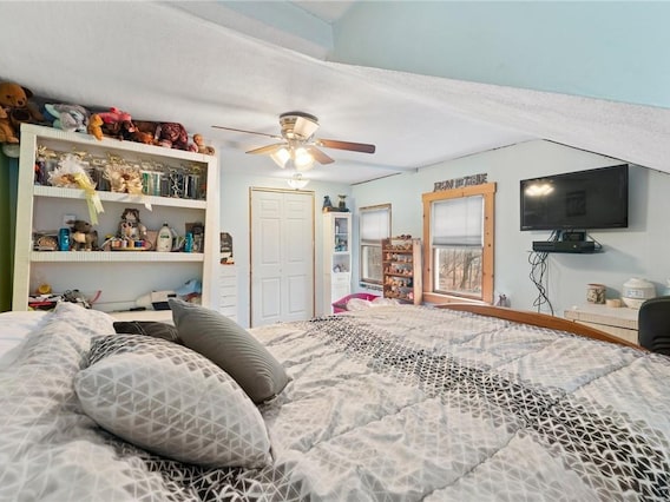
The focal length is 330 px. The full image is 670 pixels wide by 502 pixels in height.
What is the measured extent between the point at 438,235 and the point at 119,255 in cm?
340

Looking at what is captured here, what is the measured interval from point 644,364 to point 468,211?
2767mm

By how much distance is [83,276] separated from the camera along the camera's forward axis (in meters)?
2.58

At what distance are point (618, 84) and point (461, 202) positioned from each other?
3275 mm

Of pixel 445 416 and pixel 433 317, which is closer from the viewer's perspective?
pixel 445 416

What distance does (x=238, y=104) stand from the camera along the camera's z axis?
2.35 m

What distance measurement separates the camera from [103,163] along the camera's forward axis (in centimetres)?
259

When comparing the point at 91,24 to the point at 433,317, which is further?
the point at 433,317

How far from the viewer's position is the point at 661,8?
597 millimetres

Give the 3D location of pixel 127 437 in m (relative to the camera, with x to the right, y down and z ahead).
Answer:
(-0.41, 0.37, 0.68)

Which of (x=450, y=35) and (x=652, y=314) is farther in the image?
(x=652, y=314)

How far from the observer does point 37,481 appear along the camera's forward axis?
492mm

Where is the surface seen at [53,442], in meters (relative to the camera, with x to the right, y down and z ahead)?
(-0.48, 0.33, 0.58)

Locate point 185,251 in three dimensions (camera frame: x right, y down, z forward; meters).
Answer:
(-1.25, 0.00, 2.83)

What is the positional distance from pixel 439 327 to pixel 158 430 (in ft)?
4.94

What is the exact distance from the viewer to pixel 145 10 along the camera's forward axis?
143 centimetres

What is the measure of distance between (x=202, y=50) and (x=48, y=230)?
1797mm

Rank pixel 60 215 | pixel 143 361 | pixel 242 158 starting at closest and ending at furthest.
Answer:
1. pixel 143 361
2. pixel 60 215
3. pixel 242 158

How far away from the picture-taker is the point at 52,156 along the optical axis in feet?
7.92

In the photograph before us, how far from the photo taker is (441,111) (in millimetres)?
2409

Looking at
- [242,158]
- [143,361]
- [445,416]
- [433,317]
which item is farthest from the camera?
[242,158]

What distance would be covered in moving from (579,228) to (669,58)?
2549 mm

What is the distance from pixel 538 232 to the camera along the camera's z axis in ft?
10.2
